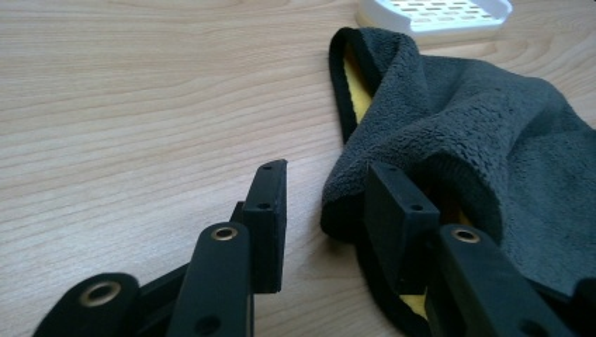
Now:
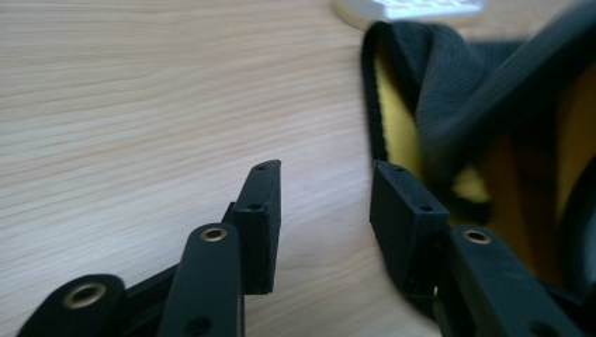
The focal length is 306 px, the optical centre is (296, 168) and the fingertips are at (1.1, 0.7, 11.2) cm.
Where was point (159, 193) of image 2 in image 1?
[194, 199]
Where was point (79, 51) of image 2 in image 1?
[118, 59]
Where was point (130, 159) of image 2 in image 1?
[166, 165]
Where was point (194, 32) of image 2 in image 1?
[225, 43]
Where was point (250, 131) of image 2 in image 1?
[281, 140]
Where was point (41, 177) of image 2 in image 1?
[83, 181]
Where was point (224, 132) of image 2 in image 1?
[255, 141]
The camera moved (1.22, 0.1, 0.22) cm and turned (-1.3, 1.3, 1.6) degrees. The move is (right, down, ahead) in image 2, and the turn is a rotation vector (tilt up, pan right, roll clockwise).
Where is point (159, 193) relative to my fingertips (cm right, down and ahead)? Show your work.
Match in image 1: (194, 199)
Lens distortion: small
Without the rotation = (194, 199) rotated by (1.3, -1.3, -1.6) degrees = (187, 195)
Disparity in x = 187 − 159 = 28 px
Pixels from centre = 187 − 296 = -109 px
Depth = (focal length × move right − pixels from centre × move ahead) / disparity = (306 × 1.22 − (-109) × 0.22) / 28 = (373.32 − (-23.98)) / 28 = 397.3 / 28 = 14.2 cm
Right of the camera = (x − centre x) × depth / focal length = (159 − 296) × 14.2 / 306 = -6.4 cm
Down from the camera = (y − centre y) × depth / focal length = (193 − 168) × 14.2 / 306 = 1.2 cm
From the fingertips = (right, down, depth) − fingertips = (-6.4, 1.2, 14.2) − (1.1, 0.7, 11.2) = (-7.5, 0.5, 3.0) cm
If I closed now, would that point be between the fingertips? no
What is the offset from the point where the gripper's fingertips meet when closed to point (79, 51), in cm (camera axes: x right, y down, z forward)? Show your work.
Match in image 1: (118, 59)
Lens distortion: small
Without the rotation = (118, 59) rotated by (1.3, -1.3, -1.6) degrees = (104, 55)
Disparity in x = 104 − 79 = 25 px
Pixels from centre = 104 − 296 = -192 px
Depth = (focal length × move right − pixels from centre × move ahead) / disparity = (306 × 1.22 − (-192) × 0.22) / 25 = (373.32 − (-42.24)) / 25 = 415.56 / 25 = 16.6 cm
Right of the camera ≈ -12.0 cm
Down from the camera ≈ -6.4 cm
From the fingertips = (right, down, depth) − fingertips = (-12.0, -6.4, 16.6) − (1.1, 0.7, 11.2) = (-13.1, -7.1, 5.4) cm
If I closed now, would that point be between the fingertips? no
